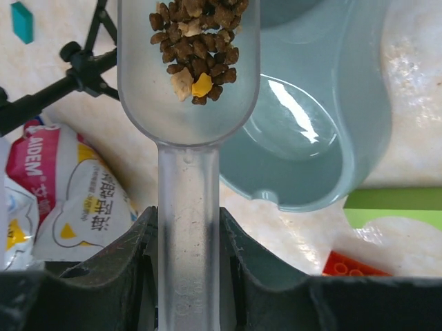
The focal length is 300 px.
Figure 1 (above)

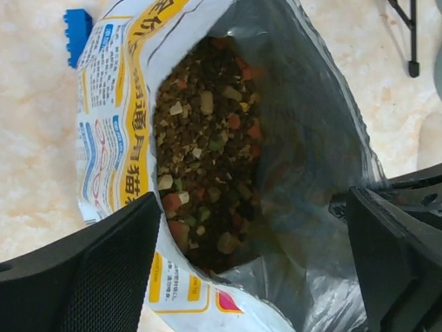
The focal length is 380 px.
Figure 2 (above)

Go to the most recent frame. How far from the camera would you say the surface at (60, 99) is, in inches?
18.0
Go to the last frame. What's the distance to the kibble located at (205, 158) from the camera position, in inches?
13.5
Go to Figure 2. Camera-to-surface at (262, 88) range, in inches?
13.4
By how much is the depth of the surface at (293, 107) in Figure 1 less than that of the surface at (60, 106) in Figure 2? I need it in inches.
8.1
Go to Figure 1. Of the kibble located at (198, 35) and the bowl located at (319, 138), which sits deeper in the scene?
bowl
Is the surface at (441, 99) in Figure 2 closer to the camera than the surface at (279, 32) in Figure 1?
No
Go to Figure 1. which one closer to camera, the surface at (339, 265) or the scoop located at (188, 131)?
scoop located at (188, 131)
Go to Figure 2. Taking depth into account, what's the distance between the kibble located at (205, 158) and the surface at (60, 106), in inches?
8.6
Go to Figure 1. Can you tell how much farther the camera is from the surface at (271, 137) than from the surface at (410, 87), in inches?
3.3
